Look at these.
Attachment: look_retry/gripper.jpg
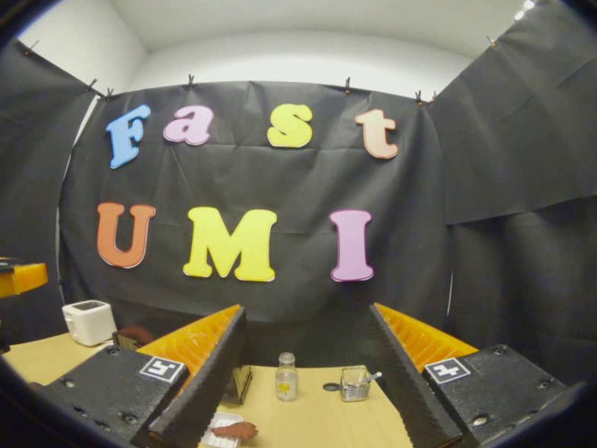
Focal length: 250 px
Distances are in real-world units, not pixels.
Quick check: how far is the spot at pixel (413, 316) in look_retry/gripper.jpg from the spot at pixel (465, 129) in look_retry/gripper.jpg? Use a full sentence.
The 3D distance between the spot at pixel (413, 316) in look_retry/gripper.jpg and the spot at pixel (465, 129) in look_retry/gripper.jpg comes to 93 cm.
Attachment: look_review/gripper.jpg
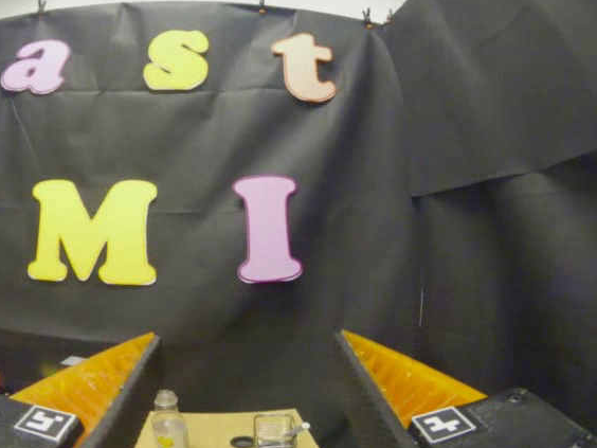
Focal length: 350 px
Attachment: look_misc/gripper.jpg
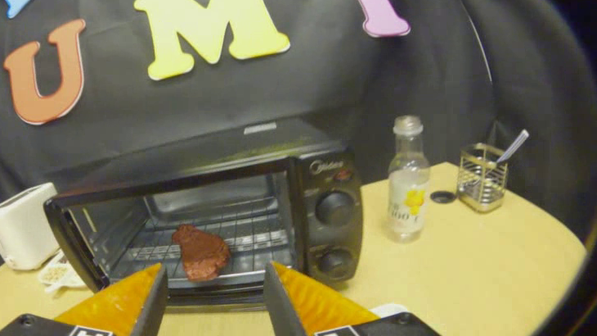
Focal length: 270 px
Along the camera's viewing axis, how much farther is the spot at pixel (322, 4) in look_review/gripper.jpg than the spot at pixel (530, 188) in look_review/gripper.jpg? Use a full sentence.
The extra depth of the spot at pixel (322, 4) in look_review/gripper.jpg over the spot at pixel (530, 188) in look_review/gripper.jpg is 48 cm.
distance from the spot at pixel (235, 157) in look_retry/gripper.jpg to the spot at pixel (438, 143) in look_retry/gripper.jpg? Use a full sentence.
A straight line from the spot at pixel (235, 157) in look_retry/gripper.jpg to the spot at pixel (438, 143) in look_retry/gripper.jpg would be 97 cm long.
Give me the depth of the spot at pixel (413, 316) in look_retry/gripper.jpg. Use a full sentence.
Along the camera's viewing axis, the spot at pixel (413, 316) in look_retry/gripper.jpg is 87 cm out.
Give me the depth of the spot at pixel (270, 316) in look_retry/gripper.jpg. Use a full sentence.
The camera sees the spot at pixel (270, 316) in look_retry/gripper.jpg at a depth of 86 cm.
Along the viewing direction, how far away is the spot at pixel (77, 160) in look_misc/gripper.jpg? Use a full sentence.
The z-distance from the camera to the spot at pixel (77, 160) in look_misc/gripper.jpg is 47 cm.
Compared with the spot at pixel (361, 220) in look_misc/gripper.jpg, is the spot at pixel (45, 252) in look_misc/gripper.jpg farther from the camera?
yes
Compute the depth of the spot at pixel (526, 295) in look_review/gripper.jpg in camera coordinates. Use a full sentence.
Along the camera's viewing axis, the spot at pixel (526, 295) in look_review/gripper.jpg is 58 cm out.
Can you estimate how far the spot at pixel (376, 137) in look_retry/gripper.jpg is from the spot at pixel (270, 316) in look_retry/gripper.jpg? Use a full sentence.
From the spot at pixel (270, 316) in look_retry/gripper.jpg to the spot at pixel (376, 137) in look_retry/gripper.jpg it is 97 cm.
